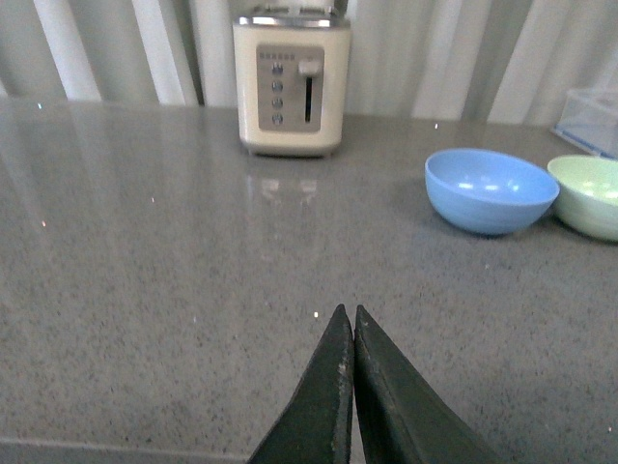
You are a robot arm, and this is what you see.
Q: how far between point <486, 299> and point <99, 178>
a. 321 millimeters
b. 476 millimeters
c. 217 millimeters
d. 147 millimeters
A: b. 476 millimeters
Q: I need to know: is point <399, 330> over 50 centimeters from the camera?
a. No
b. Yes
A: a. No
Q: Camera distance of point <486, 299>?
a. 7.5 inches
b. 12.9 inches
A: b. 12.9 inches
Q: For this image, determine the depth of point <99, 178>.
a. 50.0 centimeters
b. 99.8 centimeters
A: a. 50.0 centimeters
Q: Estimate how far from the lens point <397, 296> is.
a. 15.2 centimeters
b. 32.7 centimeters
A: b. 32.7 centimeters
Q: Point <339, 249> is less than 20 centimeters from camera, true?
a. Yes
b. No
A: b. No
